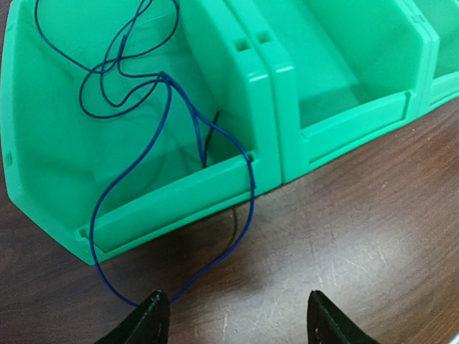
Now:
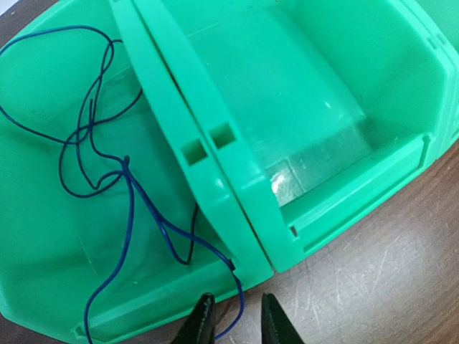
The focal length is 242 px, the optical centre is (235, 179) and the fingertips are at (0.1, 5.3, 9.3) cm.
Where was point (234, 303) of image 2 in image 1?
[225, 227]
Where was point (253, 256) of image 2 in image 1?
[269, 148]
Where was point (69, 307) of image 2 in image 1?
[74, 209]
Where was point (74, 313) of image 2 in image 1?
[78, 216]
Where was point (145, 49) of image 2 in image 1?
out of view
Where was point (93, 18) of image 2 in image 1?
out of view
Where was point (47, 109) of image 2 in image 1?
[76, 42]
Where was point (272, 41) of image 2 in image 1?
[284, 13]
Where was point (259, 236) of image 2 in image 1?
[280, 125]
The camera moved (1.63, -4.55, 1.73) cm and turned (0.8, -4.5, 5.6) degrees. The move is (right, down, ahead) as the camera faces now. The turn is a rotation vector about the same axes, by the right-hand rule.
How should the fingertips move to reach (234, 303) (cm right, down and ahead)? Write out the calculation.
Match in image 1: (225, 227)
Lens distortion: too large to triangulate
Depth ≈ 13.8 cm
Right of the camera ≈ -0.1 cm
Down from the camera ≈ 7.8 cm
Offset = (right, down, depth) − fingertips = (-0.1, 7.8, 13.8) − (0.1, 5.3, 9.3) = (-0.2, 2.5, 4.5) cm
Between the fingers? no
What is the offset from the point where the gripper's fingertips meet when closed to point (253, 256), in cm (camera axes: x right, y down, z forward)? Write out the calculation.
Match in image 1: (269, 148)
Lens distortion: small
Corrected for the turn = (269, 148) rotated by (-0.8, 4.5, -5.6) degrees = (285, 147)
Shift in y = 147 − 256 = -109 px
Pixels from centre = 147 − 179 = -32 px
Depth = (focal length × move down − pixels from centre × move ahead) ÷ shift = (242 × (-4.55) − (-32) × 1.73) ÷ (-109) = (-1101.1 − (-55.36)) ÷ (-109) = -1045.74 ÷ (-109) = 9.6 cm
Right of the camera ≈ 0.7 cm
Down from the camera ≈ 3.2 cm
Offset = (right, down, depth) − fingertips = (0.7, 3.2, 9.6) − (0.1, 5.3, 9.3) = (0.6, -2.1, 0.3) cm
Between the fingers? no
